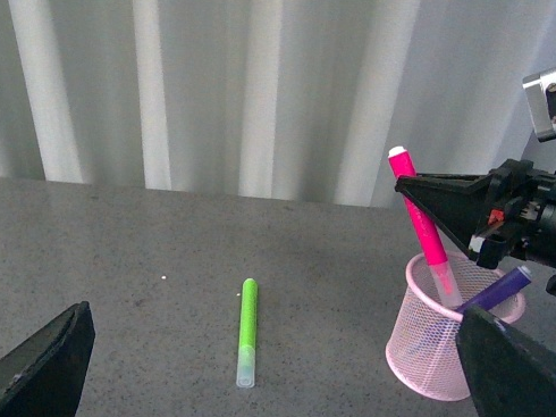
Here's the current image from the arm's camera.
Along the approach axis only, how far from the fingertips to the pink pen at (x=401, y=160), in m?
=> 0.222
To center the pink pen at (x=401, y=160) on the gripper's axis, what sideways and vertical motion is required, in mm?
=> right by 112, then down by 49
